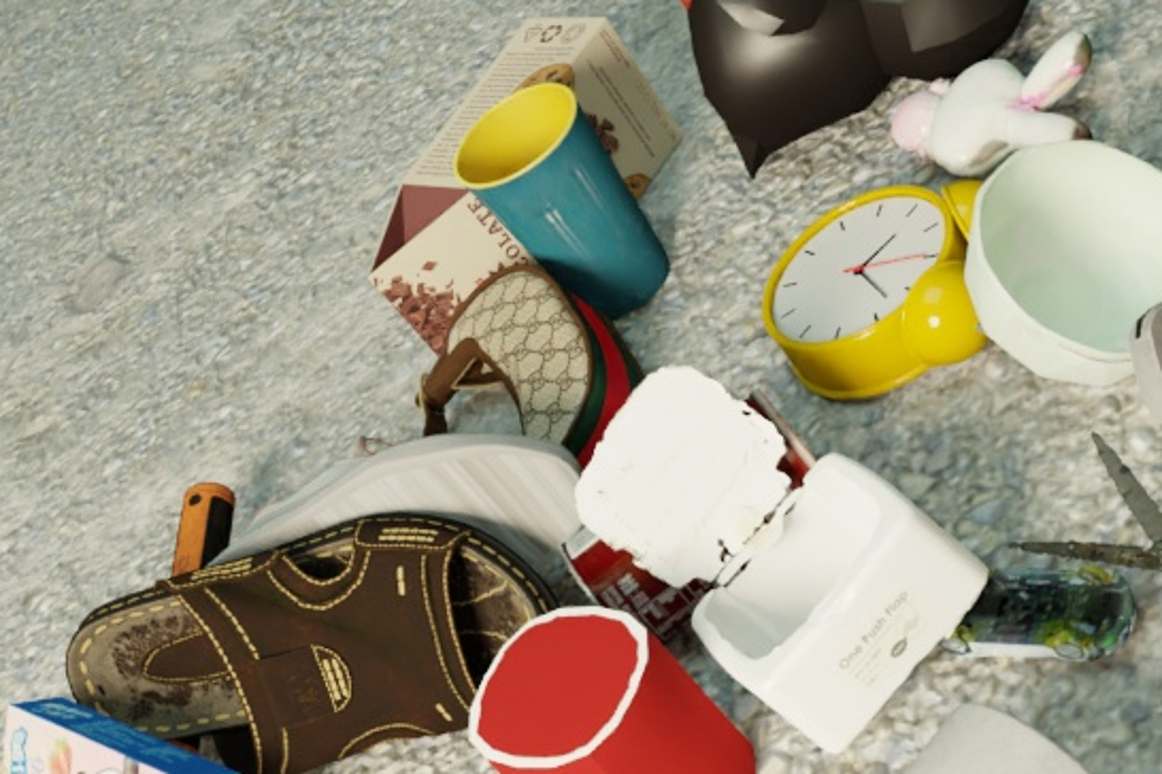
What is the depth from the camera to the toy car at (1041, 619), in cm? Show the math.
Edge pixels: (964, 616), (1134, 624)
Actual size across the view ≈ 7.1 cm
Apparent size = √((1134 - 964)² + (624 - 616)²) = 170 px
Focal length ≈ 1950 px
Distance = focal length × actual size / apparent size = 1950 × 7.1 / 170 = 81.4 cm
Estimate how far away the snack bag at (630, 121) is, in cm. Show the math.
Edge pixels: (370, 281), (644, 74)
Actual size across the view ≈ 20.3 cm
Apparent size = √((644 - 370)² + (281 - 74)²) = 343 px
Distance = focal length × actual size / apparent size = 1950 × 20.3 / 343 = 115.4 cm
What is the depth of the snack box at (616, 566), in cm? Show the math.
Edge pixels: (597, 605), (801, 439)
Actual size across the view ≈ 12.3 cm
Apparent size = √((801 - 597)² + (605 - 439)²) = 263 px
Distance = focal length × actual size / apparent size = 1950 × 12.3 / 263 = 91.2 cm
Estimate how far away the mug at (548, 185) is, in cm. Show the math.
Edge pixels: (497, 103), (628, 314)
Actual size across the view ≈ 13.8 cm
Apparent size = √((628 - 497)² + (314 - 103)²) = 248 px
Distance = focal length × actual size / apparent size = 1950 × 13.8 / 248 = 108.5 cm
